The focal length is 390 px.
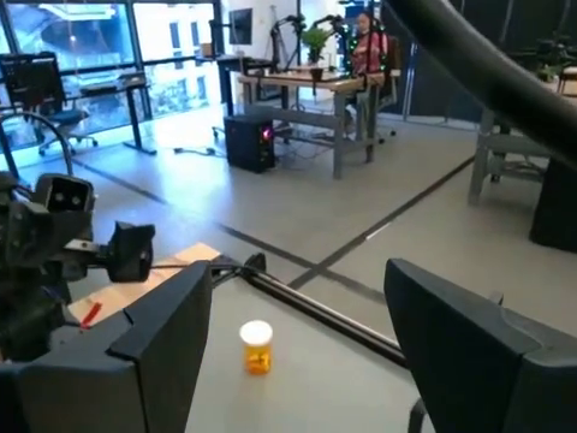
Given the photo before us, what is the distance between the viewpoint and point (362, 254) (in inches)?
94.28

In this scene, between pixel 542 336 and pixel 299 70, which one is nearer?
pixel 542 336

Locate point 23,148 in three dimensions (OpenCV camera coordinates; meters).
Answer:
(-2.967, -0.762, 4.196)

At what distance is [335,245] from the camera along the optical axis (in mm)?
2493

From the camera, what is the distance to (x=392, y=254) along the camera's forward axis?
2384 millimetres

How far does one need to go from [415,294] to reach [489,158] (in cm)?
325.7

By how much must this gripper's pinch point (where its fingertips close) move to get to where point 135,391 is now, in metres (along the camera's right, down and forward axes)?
(-0.029, 0.009, -0.051)

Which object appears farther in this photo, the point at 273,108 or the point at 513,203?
the point at 273,108

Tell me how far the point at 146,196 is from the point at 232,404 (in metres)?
3.090

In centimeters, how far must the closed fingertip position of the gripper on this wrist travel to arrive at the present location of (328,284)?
207.0

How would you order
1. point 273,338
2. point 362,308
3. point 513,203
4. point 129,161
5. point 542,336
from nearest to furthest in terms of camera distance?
point 542,336, point 273,338, point 362,308, point 513,203, point 129,161

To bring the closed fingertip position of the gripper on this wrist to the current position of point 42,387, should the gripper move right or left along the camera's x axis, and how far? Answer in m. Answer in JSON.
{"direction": "left", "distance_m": 0.030}

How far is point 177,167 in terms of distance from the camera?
4.016 m

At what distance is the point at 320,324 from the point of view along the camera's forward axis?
25.82 inches

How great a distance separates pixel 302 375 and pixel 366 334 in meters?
0.125

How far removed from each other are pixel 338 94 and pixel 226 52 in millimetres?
1887

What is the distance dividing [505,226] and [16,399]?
117.57 inches

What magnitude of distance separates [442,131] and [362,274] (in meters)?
3.134

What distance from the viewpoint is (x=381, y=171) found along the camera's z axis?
364.4 centimetres

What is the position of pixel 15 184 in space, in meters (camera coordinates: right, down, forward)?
(-0.292, -0.034, 0.401)

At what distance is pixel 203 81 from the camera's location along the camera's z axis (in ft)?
16.679

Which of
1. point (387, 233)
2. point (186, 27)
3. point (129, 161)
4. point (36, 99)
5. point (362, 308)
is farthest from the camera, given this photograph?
point (186, 27)

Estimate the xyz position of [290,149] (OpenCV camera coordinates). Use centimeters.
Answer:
(1.7, -73.0, 426.5)

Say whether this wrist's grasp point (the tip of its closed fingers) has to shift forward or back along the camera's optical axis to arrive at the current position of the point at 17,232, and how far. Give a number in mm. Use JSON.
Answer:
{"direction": "forward", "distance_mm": 209}

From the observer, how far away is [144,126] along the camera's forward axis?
479.7 cm

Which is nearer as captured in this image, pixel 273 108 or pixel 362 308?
pixel 362 308

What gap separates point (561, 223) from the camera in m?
2.321
